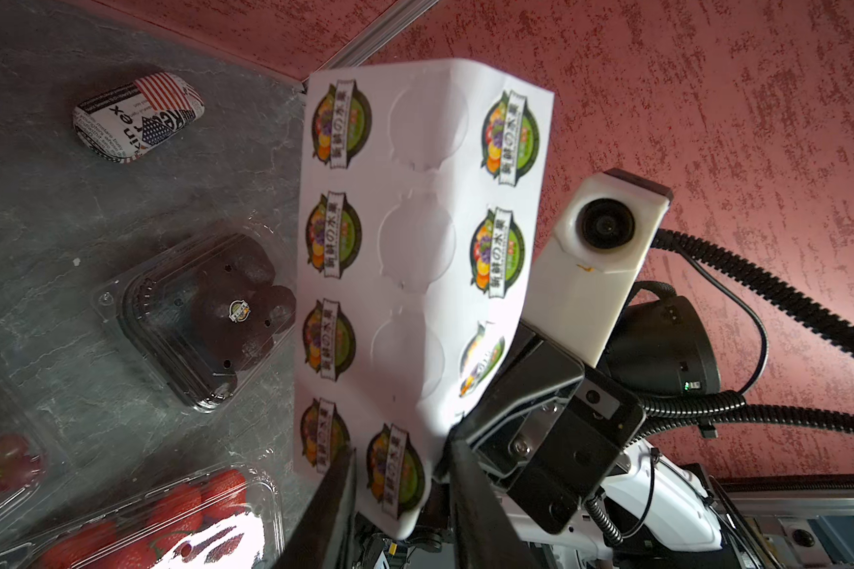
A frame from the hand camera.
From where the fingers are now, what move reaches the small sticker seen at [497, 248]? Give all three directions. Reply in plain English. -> That's 0.9 in to the right, 2.1 in up and 0.7 in forward.
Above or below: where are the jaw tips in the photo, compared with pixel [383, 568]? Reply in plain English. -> The jaw tips appear above pixel [383, 568] in the photo.
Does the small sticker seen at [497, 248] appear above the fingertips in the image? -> Yes.
